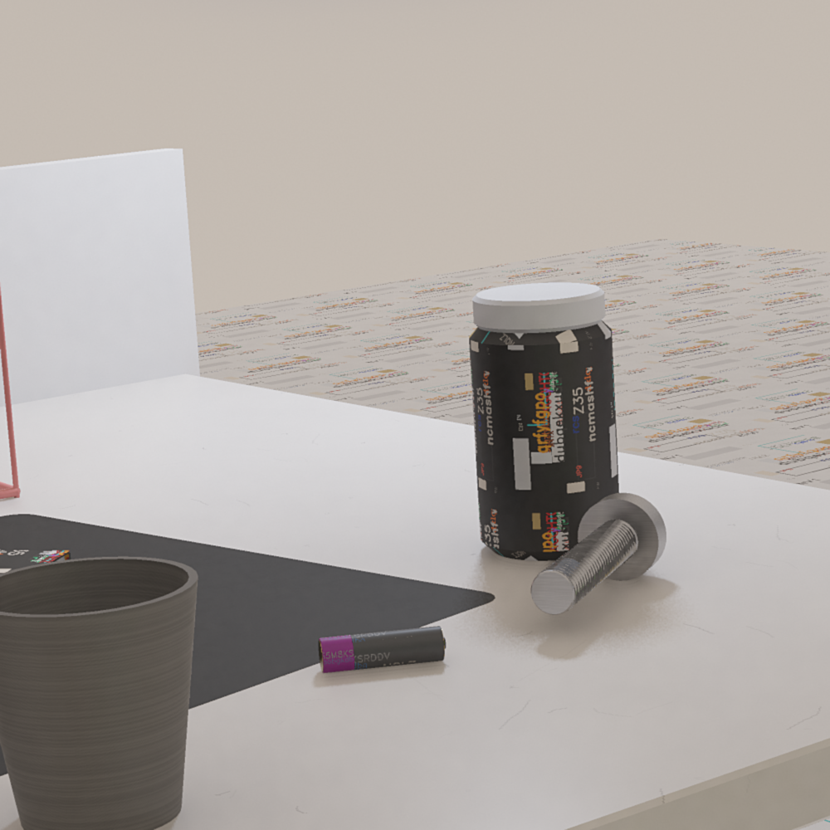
> The jar @ x=541, y=415 vs the cup @ x=96, y=690: is the first one farther from the camera? Reply YES or NO.
YES
> What's the as-the-crow-flies distance from the jar @ x=541, y=415 to the bolt @ x=602, y=552? (in mm) Number only.
96
> I want to know how far the bolt @ x=602, y=552 is from the camera. (in mm) Number only.
1063
> How far does the camera sit from the battery @ x=381, y=649? (in mm) Number only.
990
> Tell me whether the spot at x=437, y=651 is closer to the camera than the spot at x=140, y=733. Reply YES or NO.
NO
